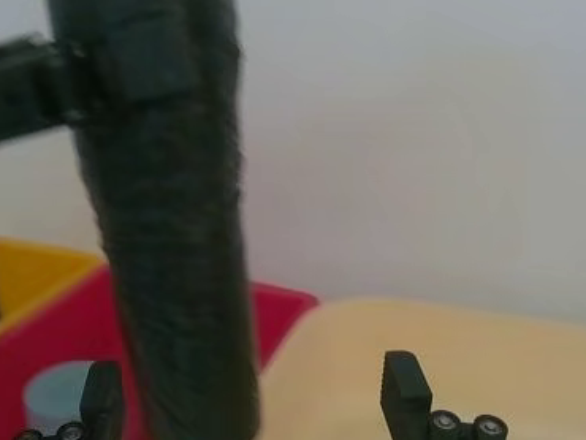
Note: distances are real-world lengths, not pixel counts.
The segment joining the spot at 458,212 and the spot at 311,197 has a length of 11cm.
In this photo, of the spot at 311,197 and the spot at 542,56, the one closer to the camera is the spot at 542,56.
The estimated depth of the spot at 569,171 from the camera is 44cm.
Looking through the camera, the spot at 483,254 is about 47cm away.
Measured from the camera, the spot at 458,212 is 47cm away.
